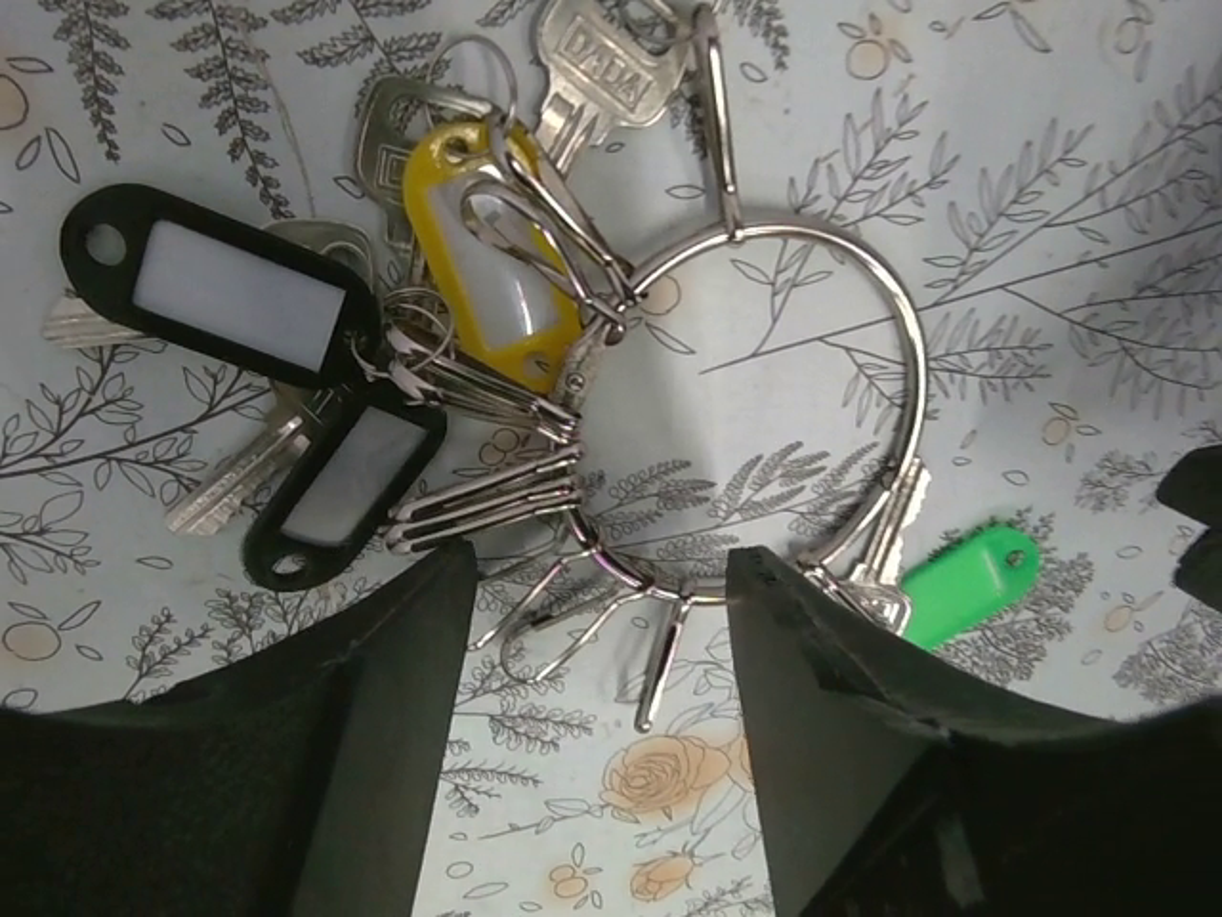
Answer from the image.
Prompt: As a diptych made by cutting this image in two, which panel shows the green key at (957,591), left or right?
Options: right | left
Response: right

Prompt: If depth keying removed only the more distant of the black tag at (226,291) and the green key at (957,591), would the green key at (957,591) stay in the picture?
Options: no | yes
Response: no

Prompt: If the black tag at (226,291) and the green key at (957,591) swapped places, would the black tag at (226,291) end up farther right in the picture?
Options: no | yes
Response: yes

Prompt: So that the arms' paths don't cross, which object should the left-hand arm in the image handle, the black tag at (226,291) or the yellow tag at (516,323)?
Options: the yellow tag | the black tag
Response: the black tag

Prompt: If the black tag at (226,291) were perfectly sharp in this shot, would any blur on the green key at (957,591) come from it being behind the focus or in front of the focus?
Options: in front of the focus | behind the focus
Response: behind the focus

